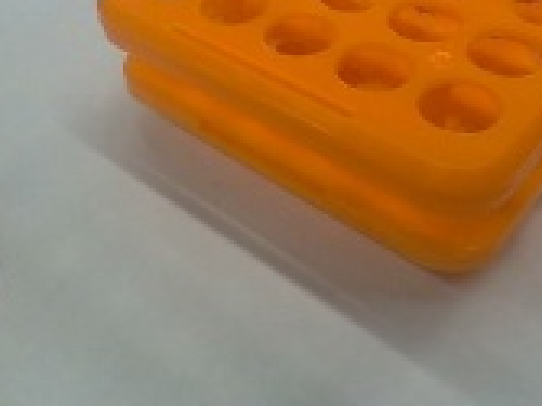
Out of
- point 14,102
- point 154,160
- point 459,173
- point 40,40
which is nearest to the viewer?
point 459,173

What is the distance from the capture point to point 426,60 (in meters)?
0.17

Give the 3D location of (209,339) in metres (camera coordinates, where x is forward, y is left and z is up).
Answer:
(0.178, 0.016, -0.034)

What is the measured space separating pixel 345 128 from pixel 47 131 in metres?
0.12

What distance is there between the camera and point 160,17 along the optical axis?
0.608ft

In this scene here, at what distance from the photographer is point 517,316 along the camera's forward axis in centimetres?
17.9

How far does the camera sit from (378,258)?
0.630 feet

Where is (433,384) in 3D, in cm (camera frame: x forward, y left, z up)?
(16.8, -3.8, -4.2)

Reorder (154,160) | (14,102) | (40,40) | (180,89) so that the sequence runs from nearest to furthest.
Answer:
(180,89) < (154,160) < (14,102) < (40,40)

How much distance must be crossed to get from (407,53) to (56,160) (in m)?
0.12

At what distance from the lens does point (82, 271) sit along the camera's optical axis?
0.19m

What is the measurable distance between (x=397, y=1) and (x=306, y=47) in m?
0.03

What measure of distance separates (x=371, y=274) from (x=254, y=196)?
0.139 feet

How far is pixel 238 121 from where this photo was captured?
18.8cm

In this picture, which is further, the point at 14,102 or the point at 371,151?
the point at 14,102

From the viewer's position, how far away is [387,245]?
0.18 meters

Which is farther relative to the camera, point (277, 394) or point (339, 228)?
point (339, 228)

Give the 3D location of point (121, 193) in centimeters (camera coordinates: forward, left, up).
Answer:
(21.1, 4.5, 0.3)

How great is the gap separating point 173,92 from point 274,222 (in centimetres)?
4.7

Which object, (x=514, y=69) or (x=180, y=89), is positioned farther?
(x=180, y=89)

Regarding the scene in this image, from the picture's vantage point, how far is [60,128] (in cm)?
23.1

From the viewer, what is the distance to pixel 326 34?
180 mm

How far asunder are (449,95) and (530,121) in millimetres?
20
